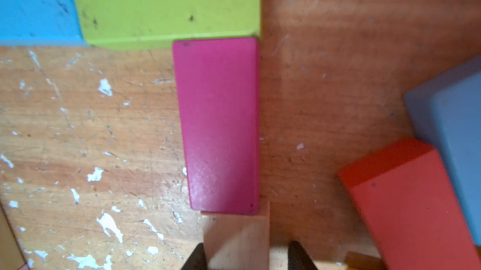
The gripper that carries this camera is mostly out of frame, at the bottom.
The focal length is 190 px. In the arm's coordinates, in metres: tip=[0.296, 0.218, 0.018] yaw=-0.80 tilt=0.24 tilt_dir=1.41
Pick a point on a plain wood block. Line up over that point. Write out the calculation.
Plain wood block: pixel (237, 261)
Going straight down, the gripper lands at: (250, 253)
Offset right in the image ≈ -0.004 m
Offset up in the image ≈ 0.006 m (measured in the arm's xy plane; from this camera angle, the point appears below the landing spot)
Image right, in the arm's axes = (cos(yaw), sin(yaw)) = (cos(-0.80), sin(-0.80)) = (0.697, -0.717)
Image up, in the arm's axes = (-sin(yaw), cos(yaw)) = (0.717, 0.697)
Move = offset right × image right + offset up × image up = -0.004 × (0.697, -0.717) + 0.006 × (0.717, 0.697) = (0.002, 0.007) m
New position = tip + move = (0.296, 0.218) + (0.002, 0.007) = (0.298, 0.225) m
Distance to move = √(0.002² + 0.007²) = 0.007 m
Lined up before moving (within 0.02 m)? 0.007 < 0.02, so yes
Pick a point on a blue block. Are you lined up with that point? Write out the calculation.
Blue block: pixel (28, 9)
Going straight down, the gripper lands at: (250, 253)
Offset right in the image ≈ -0.077 m
Offset up in the image ≈ 0.100 m
Image right, in the arm's axes = (cos(yaw), sin(yaw)) = (cos(-0.80), sin(-0.80)) = (0.697, -0.717)
Image up, in the arm's axes = (-sin(yaw), cos(yaw)) = (0.717, 0.697)
Move = offset right × image right + offset up × image up = -0.077 × (0.697, -0.717) + 0.100 × (0.717, 0.697) = (0.018, 0.125) m
New position = tip + move = (0.296, 0.218) + (0.018, 0.125) = (0.314, 0.343) m
Distance to move = √(0.018² + 0.125²) = 0.126 m
Lined up (within 0.02 m)? 0.126 ≥ 0.02, so no
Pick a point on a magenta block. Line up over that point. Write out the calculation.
Magenta block: pixel (221, 126)
Going straight down, the gripper lands at: (250, 253)
Offset right in the image ≈ -0.009 m
Offset up in the image ≈ 0.063 m
Image right, in the arm's axes = (cos(yaw), sin(yaw)) = (cos(-0.80), sin(-0.80)) = (0.697, -0.717)
Image up, in the arm's axes = (-sin(yaw), cos(yaw)) = (0.717, 0.697)
Move = offset right × image right + offset up × image up = -0.009 × (0.697, -0.717) + 0.063 × (0.717, 0.697) = (0.039, 0.050) m
New position = tip + move = (0.296, 0.218) + (0.039, 0.050) = (0.335, 0.268) m
Distance to move = √(0.039² + 0.050²) = 0.063 m
Lined up before moving (within 0.02 m)? 0.063 ≥ 0.02, so no
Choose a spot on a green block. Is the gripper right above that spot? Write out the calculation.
Green block: pixel (165, 9)
Going straight down, the gripper lands at: (250, 253)
Offset right in the image ≈ -0.025 m
Offset up in the image ≈ 0.097 m
Image right, in the arm's axes = (cos(yaw), sin(yaw)) = (cos(-0.80), sin(-0.80)) = (0.697, -0.717)
Image up, in the arm's axes = (-sin(yaw), cos(yaw)) = (0.717, 0.697)
Move = offset right × image right + offset up × image up = -0.025 × (0.697, -0.717) + 0.097 × (0.717, 0.697) = (0.052, 0.086) m
New position = tip + move = (0.296, 0.218) + (0.052, 0.086) = (0.348, 0.304) m
Distance to move = √(0.052² + 0.086²) = 0.100 m
Lined up (within 0.02 m)? 0.100 ≥ 0.02, so no
